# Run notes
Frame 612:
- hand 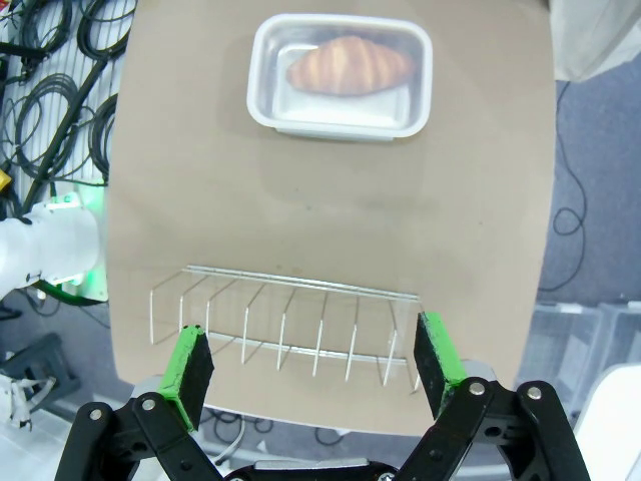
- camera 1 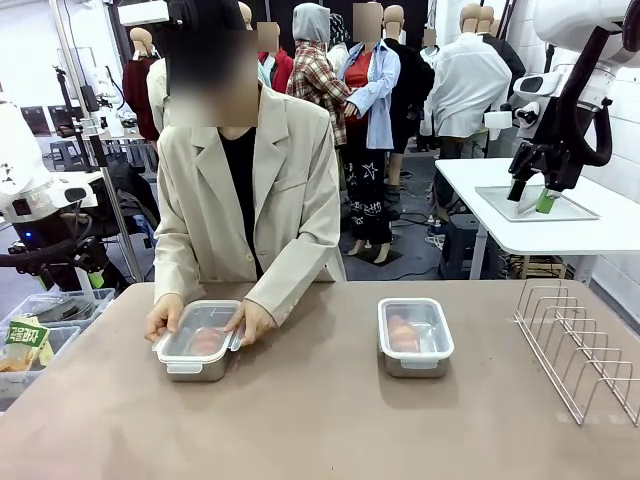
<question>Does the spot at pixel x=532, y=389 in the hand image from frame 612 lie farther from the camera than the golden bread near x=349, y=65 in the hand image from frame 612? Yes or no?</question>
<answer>No.</answer>
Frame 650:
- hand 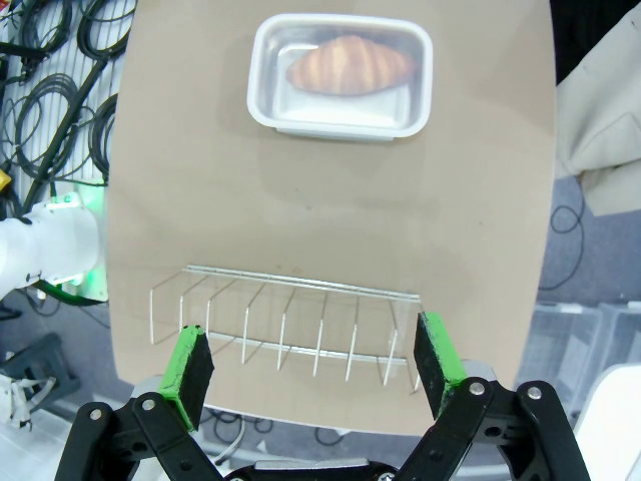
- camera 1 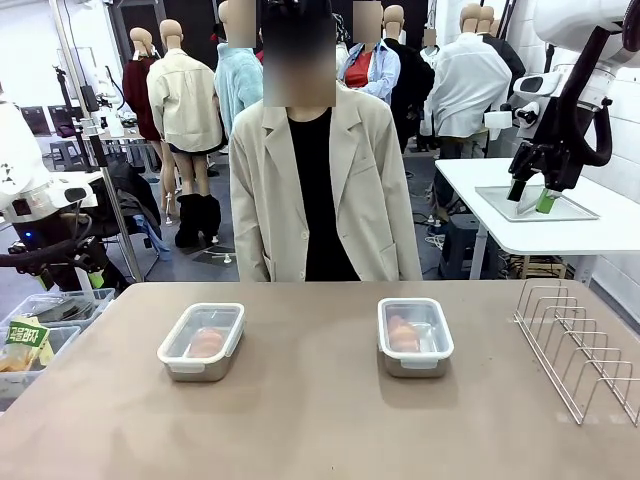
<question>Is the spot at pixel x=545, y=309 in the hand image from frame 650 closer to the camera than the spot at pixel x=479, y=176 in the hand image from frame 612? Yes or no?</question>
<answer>No.</answer>
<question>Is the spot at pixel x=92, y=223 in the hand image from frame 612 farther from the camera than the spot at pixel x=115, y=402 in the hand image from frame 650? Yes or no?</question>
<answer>No.</answer>
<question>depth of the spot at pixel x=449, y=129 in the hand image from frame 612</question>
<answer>About 399 millimeters.</answer>
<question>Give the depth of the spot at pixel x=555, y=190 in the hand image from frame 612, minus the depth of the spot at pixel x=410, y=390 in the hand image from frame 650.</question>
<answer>736 millimeters.</answer>
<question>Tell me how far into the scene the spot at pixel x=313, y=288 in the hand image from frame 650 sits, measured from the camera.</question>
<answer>About 443 millimeters.</answer>
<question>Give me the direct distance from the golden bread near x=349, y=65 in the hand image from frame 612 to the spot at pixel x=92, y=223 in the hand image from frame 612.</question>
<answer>About 539 millimeters.</answer>
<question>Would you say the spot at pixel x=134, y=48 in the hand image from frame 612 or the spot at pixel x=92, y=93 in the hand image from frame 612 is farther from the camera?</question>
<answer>The spot at pixel x=92, y=93 in the hand image from frame 612.</answer>
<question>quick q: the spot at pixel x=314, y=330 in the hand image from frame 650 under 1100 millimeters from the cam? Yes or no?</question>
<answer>Yes.</answer>
